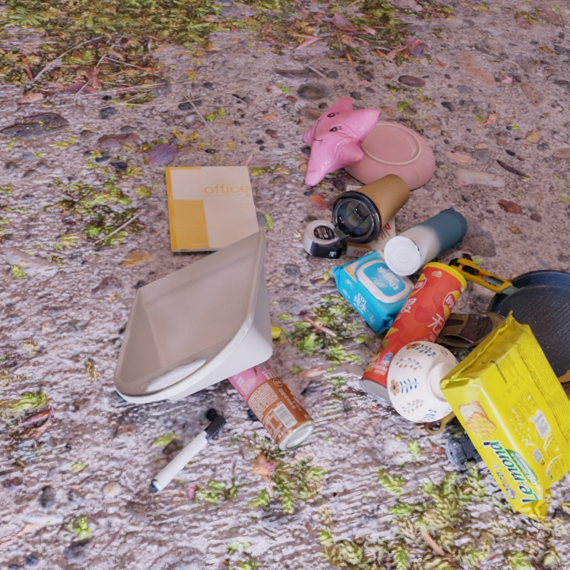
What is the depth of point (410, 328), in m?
1.032
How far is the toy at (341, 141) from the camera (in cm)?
133.4
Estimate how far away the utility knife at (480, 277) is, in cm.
119.2
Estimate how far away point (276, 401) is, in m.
0.965
